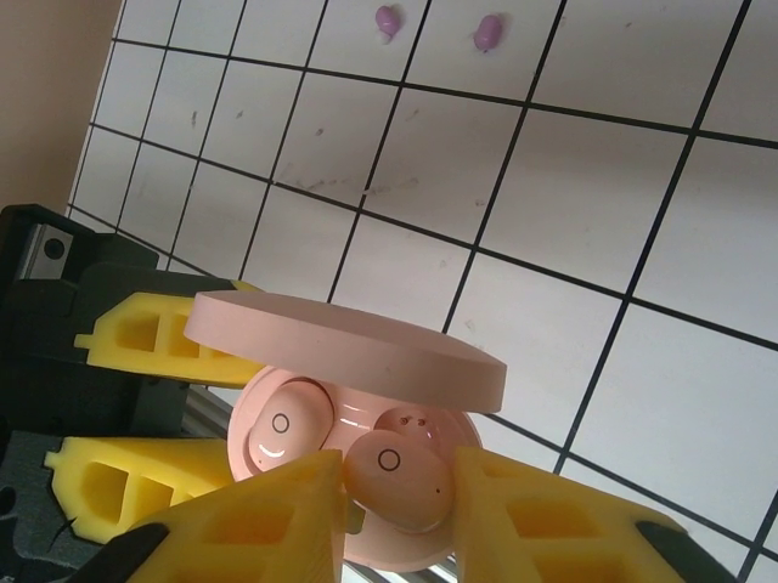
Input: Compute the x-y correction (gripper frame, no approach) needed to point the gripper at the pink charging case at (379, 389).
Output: Left: 0 cm, up: 3 cm
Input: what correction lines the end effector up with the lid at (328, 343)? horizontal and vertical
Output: Left: 1 cm, up: 4 cm
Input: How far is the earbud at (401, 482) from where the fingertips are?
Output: Approx. 1 cm
